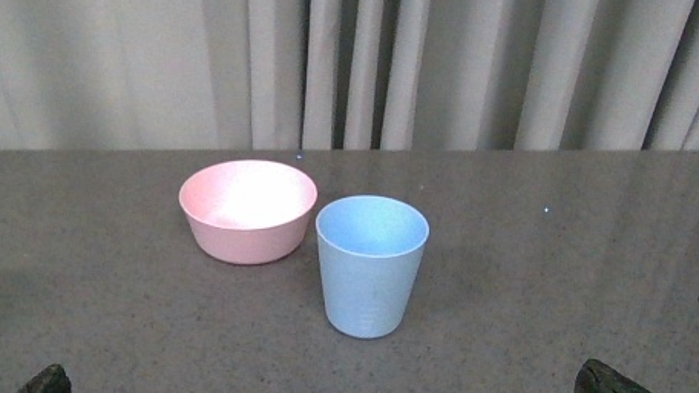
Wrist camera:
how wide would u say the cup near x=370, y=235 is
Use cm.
Approx. 6.5 centimetres
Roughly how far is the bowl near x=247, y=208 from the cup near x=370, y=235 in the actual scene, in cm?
Approx. 16.6 centimetres
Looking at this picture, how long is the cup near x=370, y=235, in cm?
Approx. 10.4 centimetres
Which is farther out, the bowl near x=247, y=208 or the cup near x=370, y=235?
The bowl
